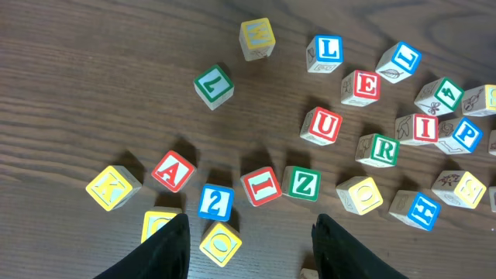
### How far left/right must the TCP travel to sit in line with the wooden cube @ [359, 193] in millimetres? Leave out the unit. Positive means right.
+111

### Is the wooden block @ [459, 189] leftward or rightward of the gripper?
right

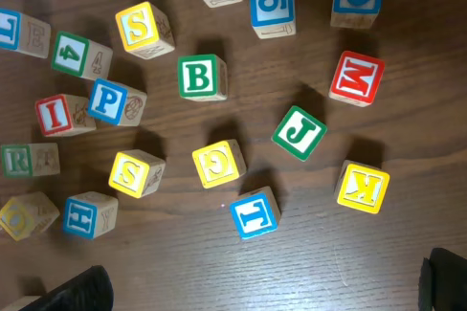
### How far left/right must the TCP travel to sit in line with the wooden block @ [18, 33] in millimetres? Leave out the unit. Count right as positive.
-197

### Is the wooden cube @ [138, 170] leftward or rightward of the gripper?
left

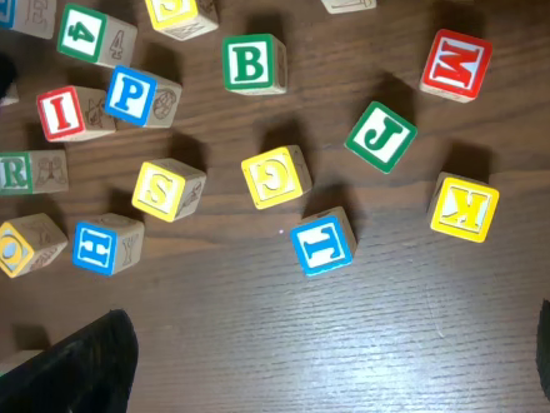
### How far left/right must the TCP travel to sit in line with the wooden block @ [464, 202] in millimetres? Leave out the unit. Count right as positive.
+73

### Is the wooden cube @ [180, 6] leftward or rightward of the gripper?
left

